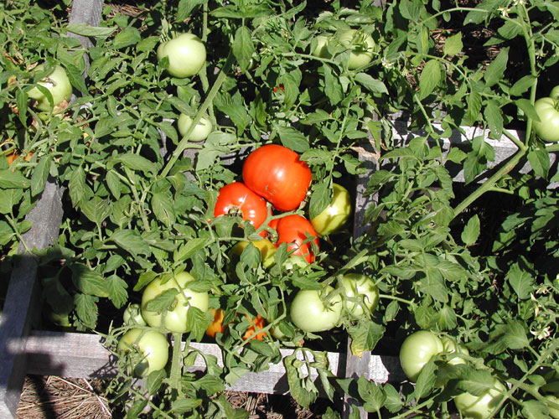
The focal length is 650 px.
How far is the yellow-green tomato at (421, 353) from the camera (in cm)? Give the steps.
Edge pixels: (436, 334), (402, 370)
True size ≈ 5.6 cm
Size in pixels = √((436 − 402)² + (370 − 334)²) = 50 px
Depth = focal length × true size ÷ size in pixels = 650 × 5.6 ÷ 50 = 72.8 cm
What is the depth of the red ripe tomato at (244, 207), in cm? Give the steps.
Edge pixels: (217, 197), (267, 211)
True size ≈ 6.9 cm
Size in pixels = √((267 − 217)² + (211 − 197)²) = 52 px
Depth = focal length × true size ÷ size in pixels = 650 × 6.9 ÷ 52 = 86.2 cm
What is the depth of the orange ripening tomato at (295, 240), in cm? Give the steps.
Edge pixels: (279, 218), (312, 262)
True size ≈ 7.2 cm
Size in pixels = √((312 − 279)² + (262 − 218)²) = 55 px
Depth = focal length × true size ÷ size in pixels = 650 × 7.2 ÷ 55 = 85.1 cm
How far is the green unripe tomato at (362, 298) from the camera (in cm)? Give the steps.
Edge pixels: (357, 273), (357, 317)
True size ≈ 5.1 cm
Size in pixels = 317 − 273 = 44 px
Depth = focal length × true size ÷ size in pixels = 650 × 5.1 ÷ 44 = 75.3 cm
